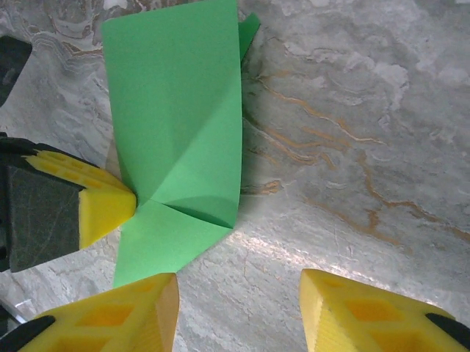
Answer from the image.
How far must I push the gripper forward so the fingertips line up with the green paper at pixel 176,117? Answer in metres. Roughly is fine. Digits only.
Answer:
0.08
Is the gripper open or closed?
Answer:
Open
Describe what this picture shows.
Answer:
A folded green sheet of paper lies on a grey marbled surface, with a yellow and black object over its left side and two yellow gripper fingers at the bottom edge.
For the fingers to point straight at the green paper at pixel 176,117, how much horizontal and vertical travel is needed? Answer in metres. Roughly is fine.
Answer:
0.03 left, then 0.03 up
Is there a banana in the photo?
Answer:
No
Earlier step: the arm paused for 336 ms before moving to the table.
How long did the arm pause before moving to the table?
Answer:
336 ms
